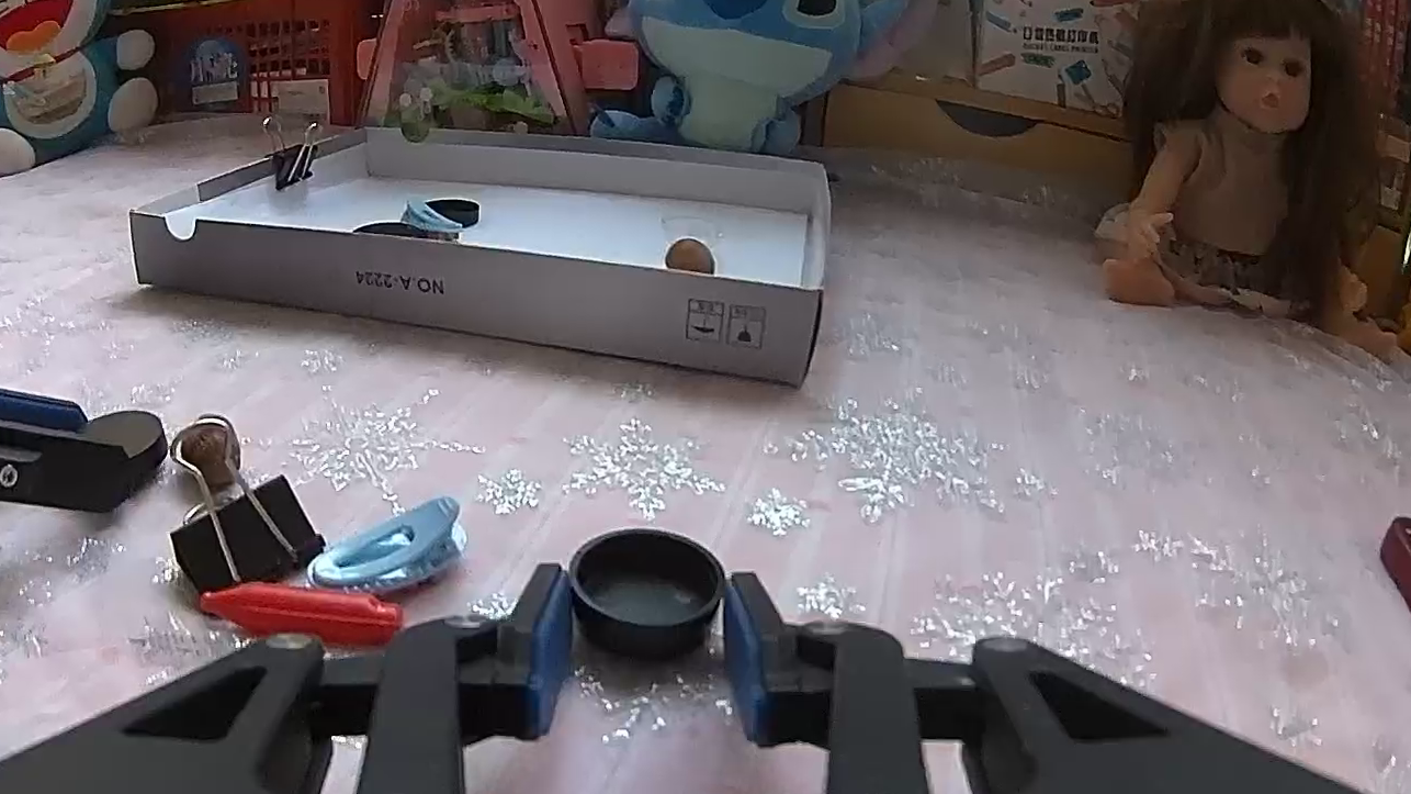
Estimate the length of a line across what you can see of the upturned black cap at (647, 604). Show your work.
Actual span ~ 2.7 cm
Endpoints: (647, 528), (647, 661)
Span in the image = 661 - 528 = 133 px
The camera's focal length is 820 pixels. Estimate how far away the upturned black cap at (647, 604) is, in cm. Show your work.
Depth = focal length * actual span / span in the image = 820 * 2.7 / 133 = 16.6 cm
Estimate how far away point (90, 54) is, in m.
0.61
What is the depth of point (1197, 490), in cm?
23.1
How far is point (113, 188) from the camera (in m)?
0.50
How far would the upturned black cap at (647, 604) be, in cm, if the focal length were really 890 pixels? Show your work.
Depth = focal length * actual span / span in the image = 890 * 2.7 / 133 = 18.1 cm
